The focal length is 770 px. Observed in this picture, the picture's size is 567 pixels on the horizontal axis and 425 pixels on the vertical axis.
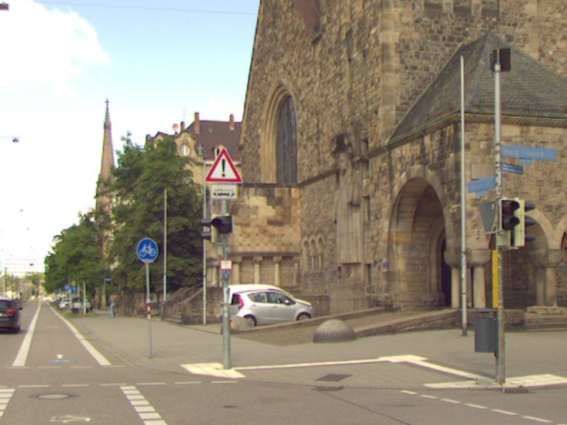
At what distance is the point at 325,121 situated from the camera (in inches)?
1437

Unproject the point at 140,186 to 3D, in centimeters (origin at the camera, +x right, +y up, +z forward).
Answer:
(-1002, 174, 5376)

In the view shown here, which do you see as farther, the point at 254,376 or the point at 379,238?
the point at 379,238

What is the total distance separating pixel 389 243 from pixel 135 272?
85.2 ft

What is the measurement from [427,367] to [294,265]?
2427 centimetres

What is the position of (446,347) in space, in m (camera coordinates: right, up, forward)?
(4.00, -3.20, 18.88)

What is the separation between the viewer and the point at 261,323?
1200 inches

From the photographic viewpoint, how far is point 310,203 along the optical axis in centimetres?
3845

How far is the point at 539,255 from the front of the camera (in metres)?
26.2

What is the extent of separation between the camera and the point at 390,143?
2950cm

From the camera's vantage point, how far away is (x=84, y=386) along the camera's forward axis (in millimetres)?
12805

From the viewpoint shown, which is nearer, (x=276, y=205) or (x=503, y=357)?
(x=503, y=357)

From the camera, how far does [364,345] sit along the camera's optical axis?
65.5 feet

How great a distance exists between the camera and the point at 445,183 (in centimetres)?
2575

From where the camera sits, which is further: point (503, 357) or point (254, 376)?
point (503, 357)

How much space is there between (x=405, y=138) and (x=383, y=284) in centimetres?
561

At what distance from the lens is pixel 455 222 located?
25.1 meters

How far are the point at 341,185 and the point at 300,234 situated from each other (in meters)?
6.99

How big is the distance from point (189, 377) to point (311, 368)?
8.46 ft

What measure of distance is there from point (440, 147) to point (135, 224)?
2999cm

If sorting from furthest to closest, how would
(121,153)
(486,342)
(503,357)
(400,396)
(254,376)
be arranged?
(121,153) > (503,357) > (254,376) > (486,342) > (400,396)

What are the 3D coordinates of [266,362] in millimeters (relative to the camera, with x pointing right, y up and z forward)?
(-370, -3218, 16892)

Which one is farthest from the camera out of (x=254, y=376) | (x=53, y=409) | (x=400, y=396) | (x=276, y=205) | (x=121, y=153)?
(x=121, y=153)
